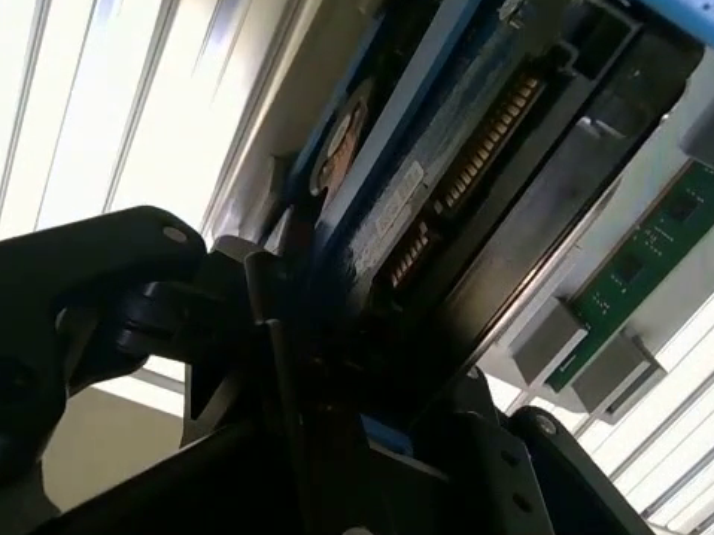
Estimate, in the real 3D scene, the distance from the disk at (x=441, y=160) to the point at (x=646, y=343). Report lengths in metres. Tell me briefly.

Estimated: 0.212 m.

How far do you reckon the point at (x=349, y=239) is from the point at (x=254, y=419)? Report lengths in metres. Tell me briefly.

roughly 0.050 m

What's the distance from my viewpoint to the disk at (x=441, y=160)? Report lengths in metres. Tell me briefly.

Close to 0.104 m.

